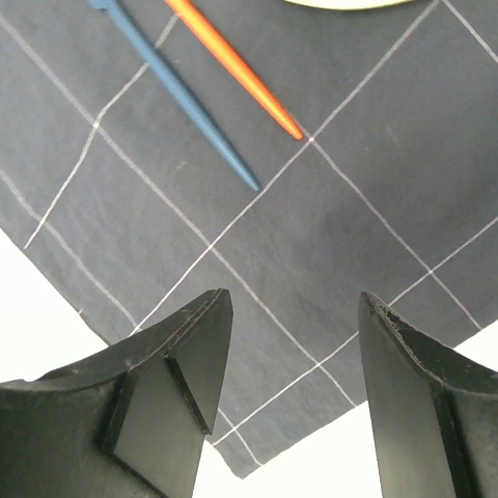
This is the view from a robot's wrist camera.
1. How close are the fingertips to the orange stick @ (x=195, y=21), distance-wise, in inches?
around 6.2 in
